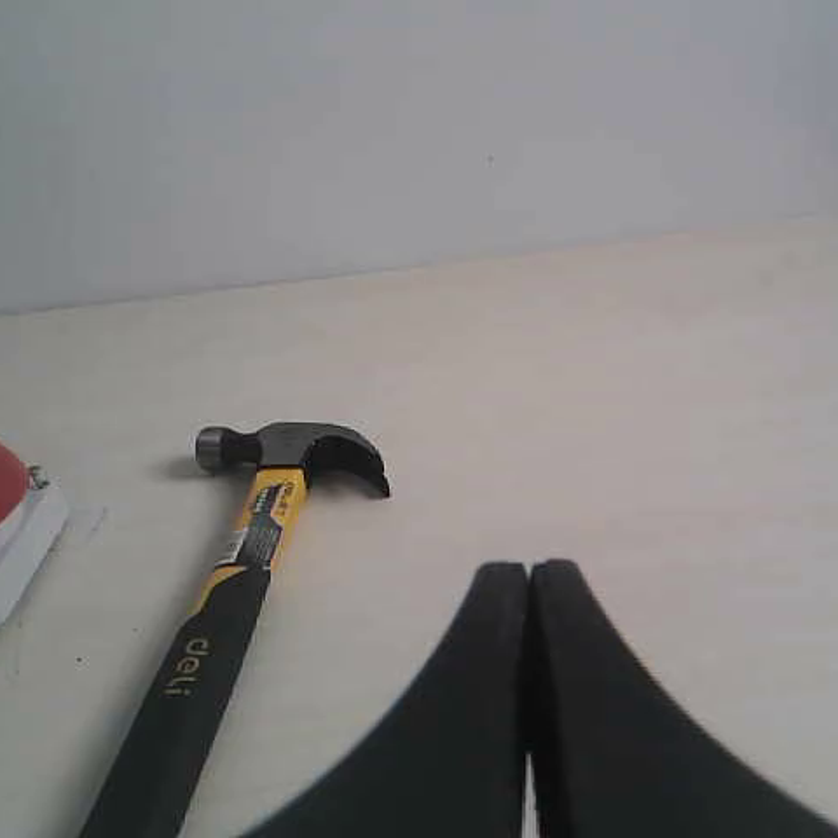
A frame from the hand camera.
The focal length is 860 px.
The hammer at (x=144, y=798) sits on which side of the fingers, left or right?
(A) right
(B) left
(B)
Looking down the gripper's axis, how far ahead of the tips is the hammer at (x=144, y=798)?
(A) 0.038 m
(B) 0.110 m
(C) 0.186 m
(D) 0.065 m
(B)
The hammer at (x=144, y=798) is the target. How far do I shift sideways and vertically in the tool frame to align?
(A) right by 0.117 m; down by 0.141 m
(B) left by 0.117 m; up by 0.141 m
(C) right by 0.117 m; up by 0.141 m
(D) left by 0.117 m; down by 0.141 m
(D)
